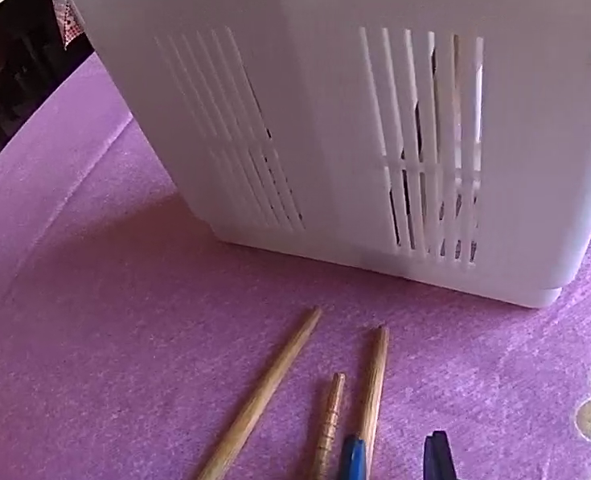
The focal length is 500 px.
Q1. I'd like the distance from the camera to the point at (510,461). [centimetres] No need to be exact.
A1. Looks like 12 centimetres.

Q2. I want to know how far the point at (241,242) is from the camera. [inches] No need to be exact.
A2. Maybe 7 inches.

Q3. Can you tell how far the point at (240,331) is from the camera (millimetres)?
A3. Maybe 168 millimetres.

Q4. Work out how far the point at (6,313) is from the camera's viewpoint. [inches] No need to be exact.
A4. 8 inches or so.

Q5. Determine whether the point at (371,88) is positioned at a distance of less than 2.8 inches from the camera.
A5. no

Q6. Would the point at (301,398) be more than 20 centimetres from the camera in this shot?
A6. no

